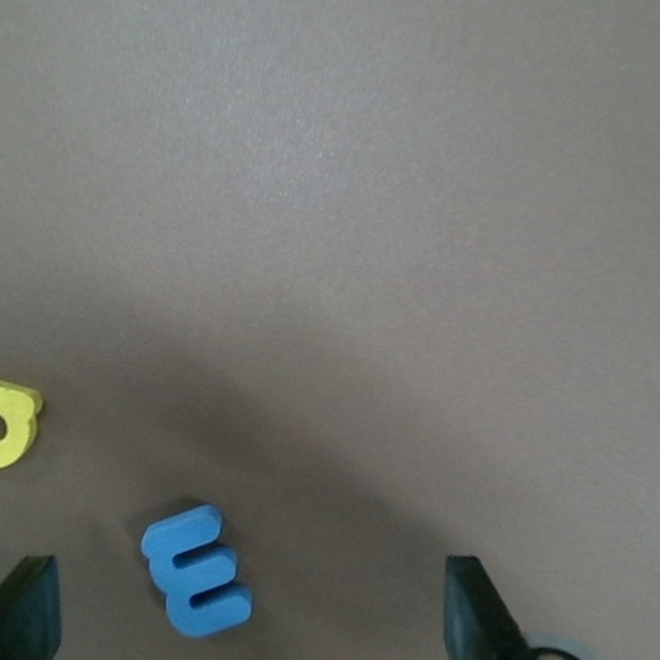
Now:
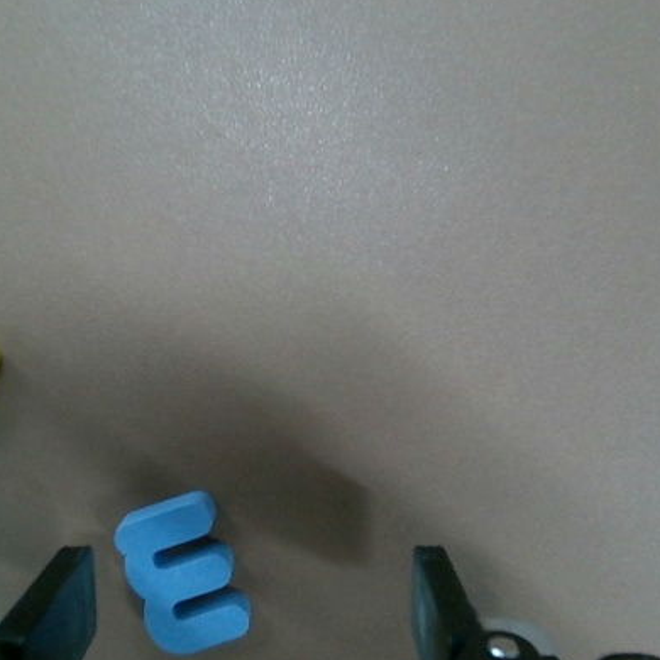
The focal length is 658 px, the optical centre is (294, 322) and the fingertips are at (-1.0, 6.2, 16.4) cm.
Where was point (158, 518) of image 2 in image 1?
[175, 529]
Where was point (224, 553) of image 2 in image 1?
[229, 555]
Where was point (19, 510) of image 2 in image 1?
[64, 526]
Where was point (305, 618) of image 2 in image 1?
[296, 605]
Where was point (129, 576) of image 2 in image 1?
[153, 575]
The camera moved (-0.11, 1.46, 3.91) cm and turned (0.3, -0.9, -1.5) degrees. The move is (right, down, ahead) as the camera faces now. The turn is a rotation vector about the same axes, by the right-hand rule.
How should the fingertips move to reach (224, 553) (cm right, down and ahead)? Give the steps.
Match in image 1: (229, 555)
Lens distortion: small
With the camera's turn undone = (229, 555) rotated by (-0.3, 0.9, 1.5) degrees = (233, 557)
Parallax in x = 233 − 224 = 9 px, too small to triangulate
Estimated depth ≈ 16.3 cm
Right of the camera = (x − centre x) × depth / focal length = (224 − 294) × 16.3 / 658 = -1.7 cm
Down from the camera = (y − centre y) × depth / focal length = (553 − 322) × 16.3 / 658 = 5.7 cm
Offset = (right, down, depth) − fingertips = (-1.7, 5.7, 16.3) − (-1.0, 6.2, 16.4) = (-0.7, -0.5, -0.1) cm
Between the fingers? yes
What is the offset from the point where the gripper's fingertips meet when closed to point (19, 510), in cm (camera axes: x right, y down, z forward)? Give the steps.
Match in image 1: (64, 526)
Lens distortion: small
With the camera's turn undone = (64, 526) rotated by (-0.3, 0.9, 1.5) degrees = (70, 523)
Parallax in x = 70 − 19 = 51 px
Pixels from centre = 70 − 294 = -224 px
Depth = (focal length × move right − pixels from centre × move ahead) / parallax = (658 × (-0.11) − (-224) × 3.91) / 51 = (-72.38 − (-875.84)) / 51 = 803.46 / 51 = 15.8 cm
Right of the camera = (x − centre x) × depth / focal length = (19 − 294) × 15.8 / 658 = -6.6 cm
Down from the camera = (y − centre y) × depth / focal length = (510 − 322) × 15.8 / 658 = 4.5 cm
Offset = (right, down, depth) − fingertips = (-6.6, 4.5, 15.8) − (-1.0, 6.2, 16.4) = (-5.6, -1.7, -0.6) cm
Between the fingers? no
